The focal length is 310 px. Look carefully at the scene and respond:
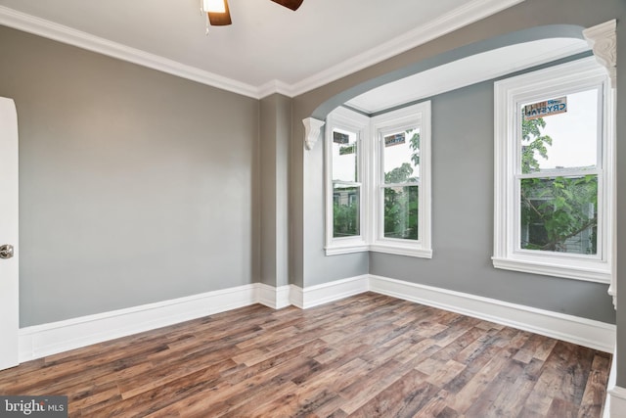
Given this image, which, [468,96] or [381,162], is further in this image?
[381,162]

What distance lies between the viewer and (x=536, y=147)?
10.5 feet

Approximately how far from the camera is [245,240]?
3910 mm

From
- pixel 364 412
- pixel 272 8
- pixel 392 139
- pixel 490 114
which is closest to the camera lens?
pixel 364 412

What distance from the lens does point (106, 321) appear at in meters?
2.89

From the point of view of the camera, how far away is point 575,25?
1.95 m

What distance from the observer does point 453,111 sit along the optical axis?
12.3 feet

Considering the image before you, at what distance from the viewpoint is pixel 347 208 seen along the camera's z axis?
14.7 feet

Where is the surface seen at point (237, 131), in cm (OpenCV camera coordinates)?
(-93, -95, 382)

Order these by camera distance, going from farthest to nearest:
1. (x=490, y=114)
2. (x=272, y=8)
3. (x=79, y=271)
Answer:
1. (x=490, y=114)
2. (x=79, y=271)
3. (x=272, y=8)

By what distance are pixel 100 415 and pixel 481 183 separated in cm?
388

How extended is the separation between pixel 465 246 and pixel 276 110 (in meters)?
2.78

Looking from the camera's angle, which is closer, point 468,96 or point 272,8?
point 272,8

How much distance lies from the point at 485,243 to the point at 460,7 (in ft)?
7.75

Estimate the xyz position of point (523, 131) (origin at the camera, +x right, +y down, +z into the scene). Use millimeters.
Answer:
(2212, -811, 3273)

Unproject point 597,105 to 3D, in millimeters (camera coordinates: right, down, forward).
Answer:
(2589, -945, 2842)

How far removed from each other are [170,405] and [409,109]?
4.03 m

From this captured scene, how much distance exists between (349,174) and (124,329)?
3.23 meters

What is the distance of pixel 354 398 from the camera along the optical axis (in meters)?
2.04

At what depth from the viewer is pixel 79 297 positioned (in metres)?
2.77

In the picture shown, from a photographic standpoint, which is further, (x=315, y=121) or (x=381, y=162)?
(x=381, y=162)

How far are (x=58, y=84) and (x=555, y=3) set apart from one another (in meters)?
3.80

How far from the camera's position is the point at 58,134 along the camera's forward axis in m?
2.65
